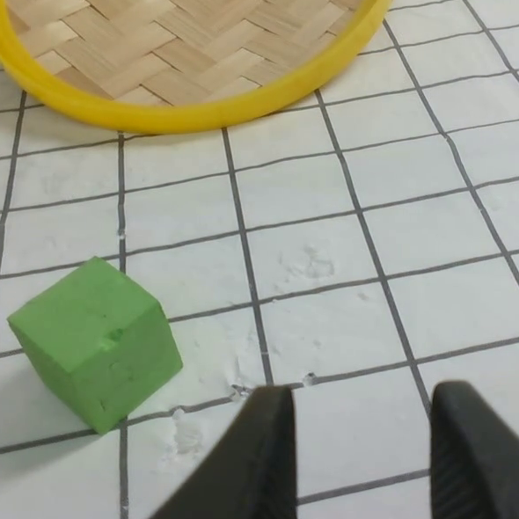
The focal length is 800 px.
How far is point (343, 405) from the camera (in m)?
0.247
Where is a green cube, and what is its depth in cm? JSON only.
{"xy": [95, 343], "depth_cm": 22.5}
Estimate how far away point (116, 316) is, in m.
0.232
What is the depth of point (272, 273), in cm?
29.1
